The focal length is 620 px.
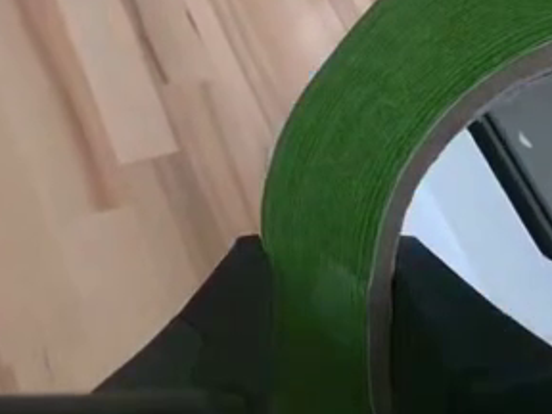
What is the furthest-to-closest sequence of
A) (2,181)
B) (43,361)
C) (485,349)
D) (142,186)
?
(142,186), (2,181), (43,361), (485,349)

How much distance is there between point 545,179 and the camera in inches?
75.94

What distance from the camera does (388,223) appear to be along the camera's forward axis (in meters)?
0.097

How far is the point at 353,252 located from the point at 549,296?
0.354 metres

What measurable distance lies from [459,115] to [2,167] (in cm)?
30.8

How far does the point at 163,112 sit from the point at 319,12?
181mm

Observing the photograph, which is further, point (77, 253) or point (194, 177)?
point (194, 177)

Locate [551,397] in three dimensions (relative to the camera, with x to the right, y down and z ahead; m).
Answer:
(0.020, 0.014, 0.048)

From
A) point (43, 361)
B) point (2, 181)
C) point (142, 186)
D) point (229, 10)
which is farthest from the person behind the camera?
point (229, 10)

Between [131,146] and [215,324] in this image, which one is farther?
[131,146]

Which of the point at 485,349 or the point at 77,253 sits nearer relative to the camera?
the point at 485,349

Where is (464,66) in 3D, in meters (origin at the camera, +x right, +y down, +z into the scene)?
(0.028, -0.021, 0.092)

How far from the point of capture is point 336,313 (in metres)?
0.099

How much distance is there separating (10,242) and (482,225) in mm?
308

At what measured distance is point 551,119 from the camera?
2.068 meters

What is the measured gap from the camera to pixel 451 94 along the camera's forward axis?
3.64 inches

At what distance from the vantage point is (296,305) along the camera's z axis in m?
0.101

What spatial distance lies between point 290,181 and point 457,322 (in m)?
0.036

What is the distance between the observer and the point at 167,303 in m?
0.353

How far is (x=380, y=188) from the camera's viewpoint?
96 millimetres

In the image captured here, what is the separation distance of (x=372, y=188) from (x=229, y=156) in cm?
32.0

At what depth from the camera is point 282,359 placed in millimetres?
102

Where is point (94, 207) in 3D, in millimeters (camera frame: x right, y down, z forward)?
(-105, 0, 357)
